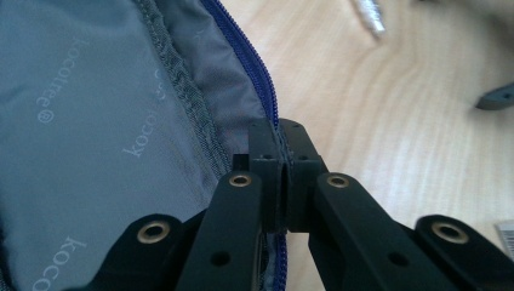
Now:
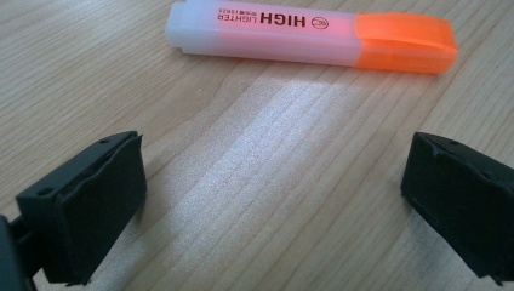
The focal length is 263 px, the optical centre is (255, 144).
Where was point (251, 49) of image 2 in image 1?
out of view
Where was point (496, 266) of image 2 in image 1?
on the gripper
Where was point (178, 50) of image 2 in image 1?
out of view
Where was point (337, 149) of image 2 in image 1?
out of view
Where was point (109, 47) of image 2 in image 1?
out of view
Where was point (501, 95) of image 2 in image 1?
out of view
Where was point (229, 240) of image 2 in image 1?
out of view
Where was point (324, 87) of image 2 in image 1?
out of view
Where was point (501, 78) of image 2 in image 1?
out of view
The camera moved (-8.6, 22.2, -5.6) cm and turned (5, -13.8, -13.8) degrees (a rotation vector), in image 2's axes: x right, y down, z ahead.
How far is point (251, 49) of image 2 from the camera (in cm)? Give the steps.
Same point in image 1: out of view, so can't triangulate
Depth by eye ≈ 10.9 cm
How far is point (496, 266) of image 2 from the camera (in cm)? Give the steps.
Same point in image 1: it moves with the camera, so can't triangulate
Depth by eye ≈ 5.8 cm
